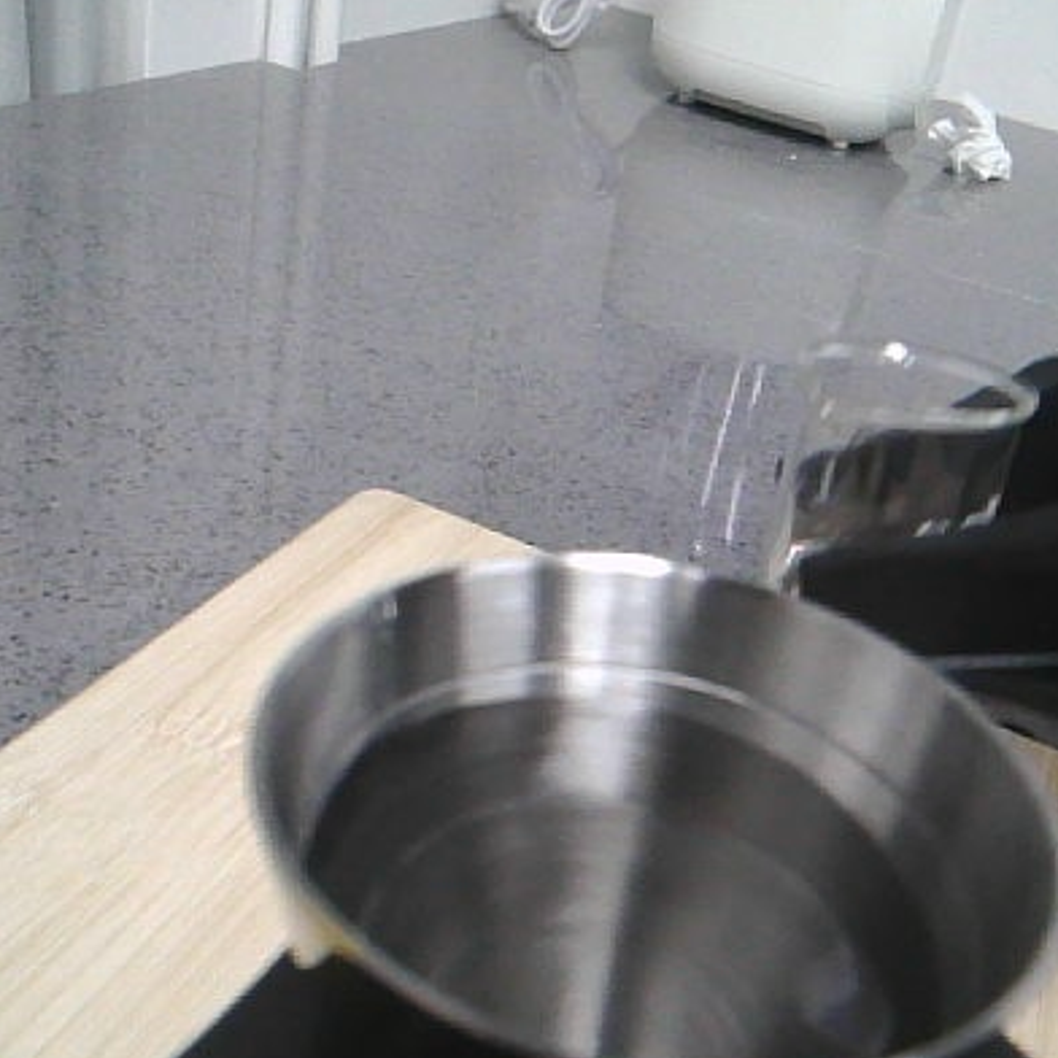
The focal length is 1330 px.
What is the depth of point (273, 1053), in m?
0.080
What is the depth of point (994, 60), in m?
1.214
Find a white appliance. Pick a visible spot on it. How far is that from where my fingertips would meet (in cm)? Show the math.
Where the fingertips would meet: pixel (598, 947), depth ≈ 11.6 cm
White appliance: pixel (821, 55), depth ≈ 93.0 cm
Forward = object depth - fingertip depth = 93.0 - 11.6 = 81.4 cm
Right of the fingertips ≈ 15.2 cm
Down from the fingertips ≈ -39.0 cm
Straight-line distance = √(forward² + right² + down²) = √(81.4² + 15.2² + (-39.0)²) = 91.5 cm
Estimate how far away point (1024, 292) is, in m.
0.758
